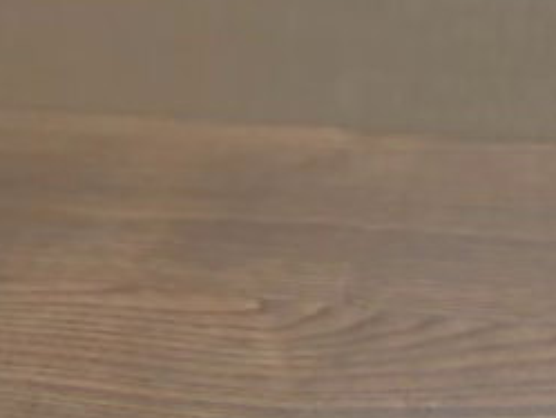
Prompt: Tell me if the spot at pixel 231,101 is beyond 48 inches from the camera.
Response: no

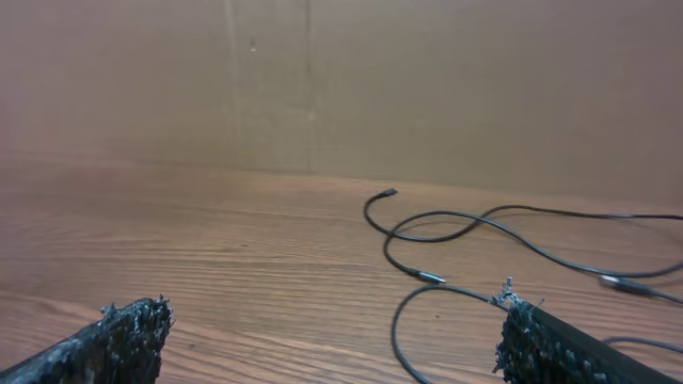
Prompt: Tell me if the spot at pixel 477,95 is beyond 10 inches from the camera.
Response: yes

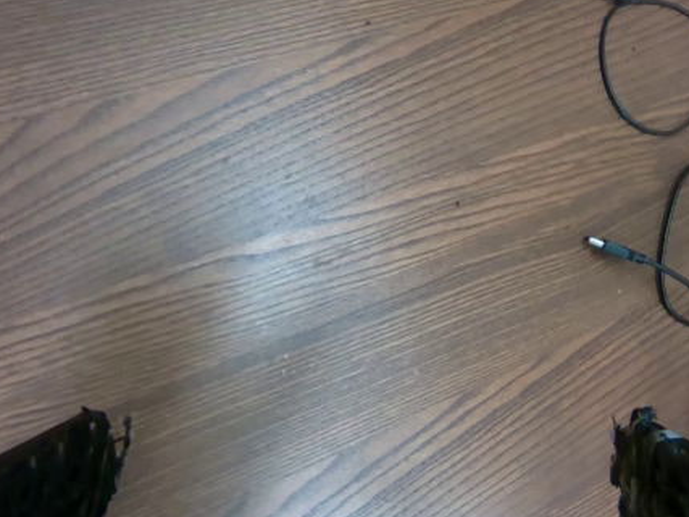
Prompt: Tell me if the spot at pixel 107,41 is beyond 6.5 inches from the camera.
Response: yes

